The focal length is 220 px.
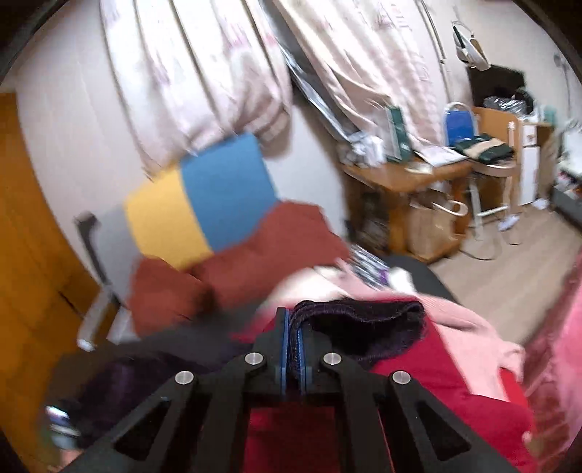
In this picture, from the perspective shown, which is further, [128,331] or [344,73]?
[128,331]

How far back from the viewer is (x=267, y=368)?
77 mm

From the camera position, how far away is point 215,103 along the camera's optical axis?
796 mm

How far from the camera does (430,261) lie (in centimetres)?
102.1

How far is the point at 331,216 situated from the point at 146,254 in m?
1.11

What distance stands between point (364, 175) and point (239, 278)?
70.1 cm

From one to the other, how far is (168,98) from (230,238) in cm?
77.5

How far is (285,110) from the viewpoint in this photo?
0.92 meters

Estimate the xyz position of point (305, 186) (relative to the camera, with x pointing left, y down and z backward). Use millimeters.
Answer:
(-88, -395, -1254)

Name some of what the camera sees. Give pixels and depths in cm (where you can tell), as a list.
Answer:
- red garment [441, 382]
- dark velvet garment [364, 328]
- cluttered desk [407, 171]: 82.9 cm

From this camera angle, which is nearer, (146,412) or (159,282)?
(146,412)

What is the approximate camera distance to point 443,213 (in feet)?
2.88

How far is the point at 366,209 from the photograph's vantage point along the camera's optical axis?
123.7cm

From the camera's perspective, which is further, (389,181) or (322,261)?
(389,181)

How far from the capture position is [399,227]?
0.92 meters

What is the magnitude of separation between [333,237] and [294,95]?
0.83 m

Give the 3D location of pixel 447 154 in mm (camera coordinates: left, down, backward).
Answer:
(-776, -499, -825)

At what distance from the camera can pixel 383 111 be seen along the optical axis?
2.608 feet
